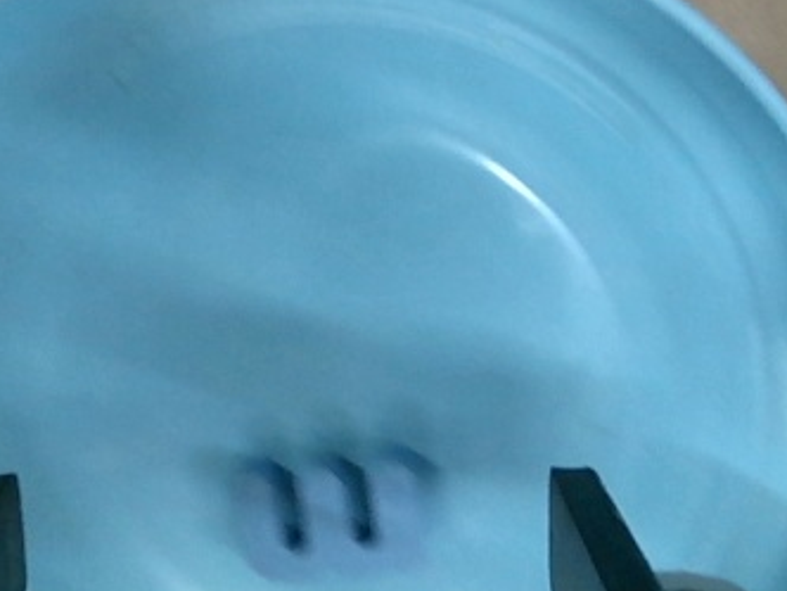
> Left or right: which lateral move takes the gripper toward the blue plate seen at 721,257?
right
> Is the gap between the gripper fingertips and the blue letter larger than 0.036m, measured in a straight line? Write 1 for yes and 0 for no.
0
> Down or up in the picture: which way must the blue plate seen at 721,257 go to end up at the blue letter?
down
